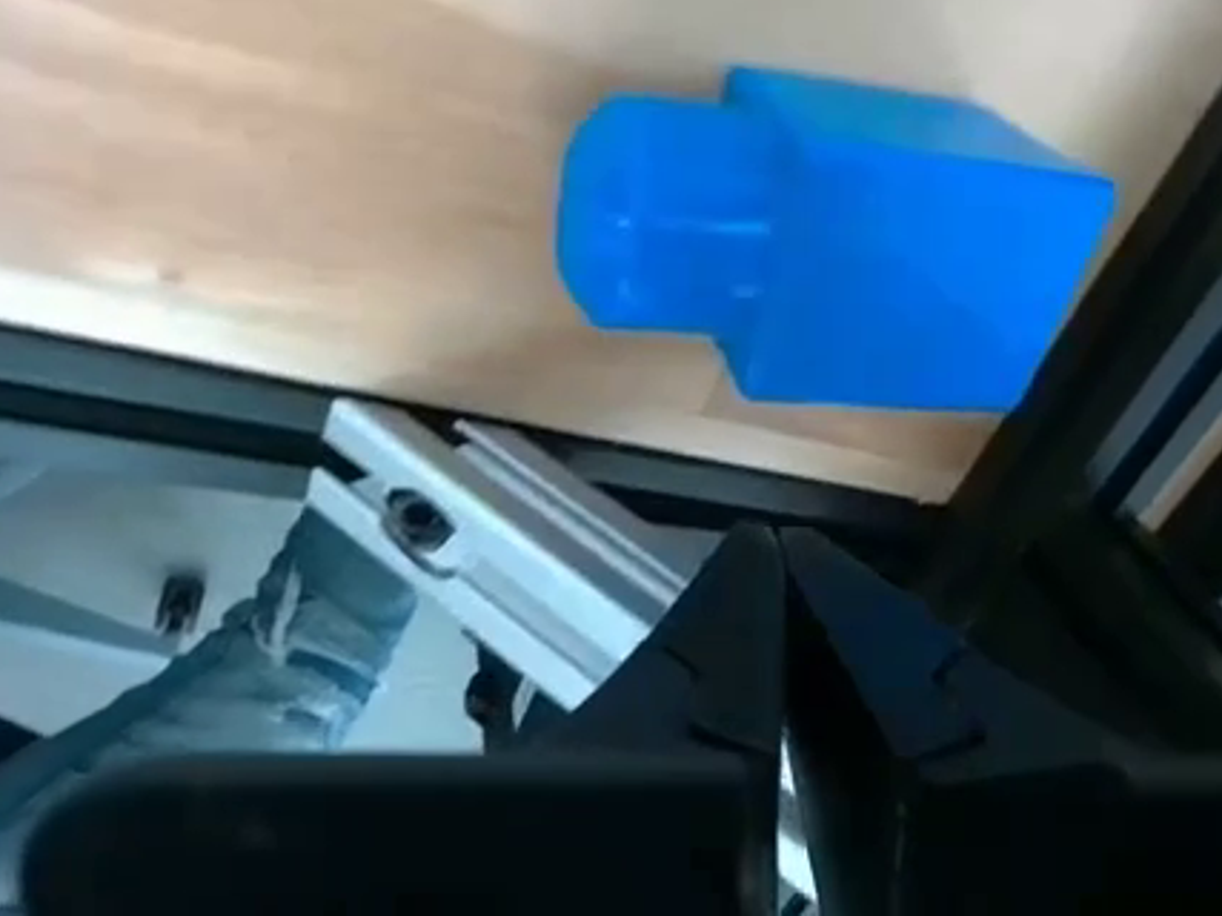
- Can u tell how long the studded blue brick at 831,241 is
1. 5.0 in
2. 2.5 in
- 2
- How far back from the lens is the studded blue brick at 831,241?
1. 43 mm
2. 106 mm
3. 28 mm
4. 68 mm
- 2
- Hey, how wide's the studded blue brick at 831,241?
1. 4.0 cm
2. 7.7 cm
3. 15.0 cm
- 1
